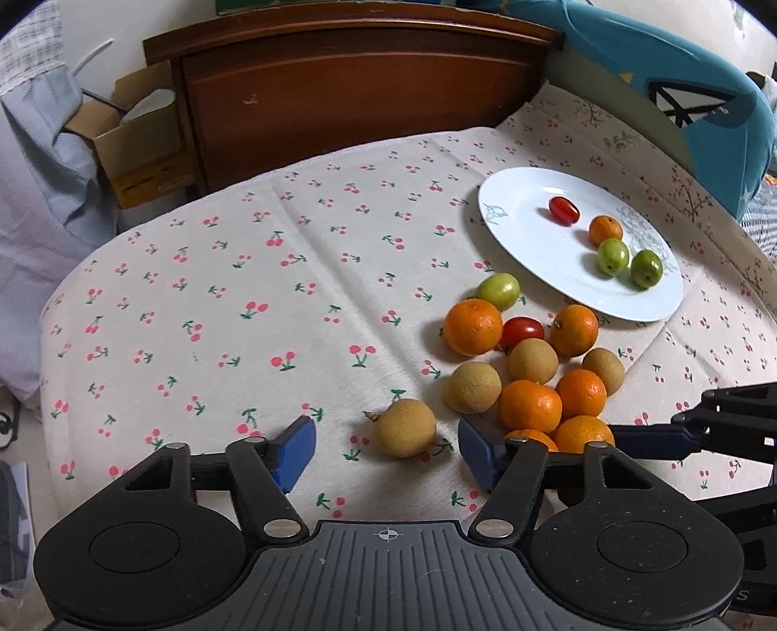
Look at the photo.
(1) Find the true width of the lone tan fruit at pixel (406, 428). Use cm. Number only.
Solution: 2.9
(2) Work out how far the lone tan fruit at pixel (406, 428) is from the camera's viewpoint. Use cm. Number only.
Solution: 15.7
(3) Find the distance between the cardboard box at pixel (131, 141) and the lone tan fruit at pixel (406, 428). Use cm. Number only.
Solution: 49.4
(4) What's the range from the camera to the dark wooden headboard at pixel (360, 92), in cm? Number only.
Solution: 33.1
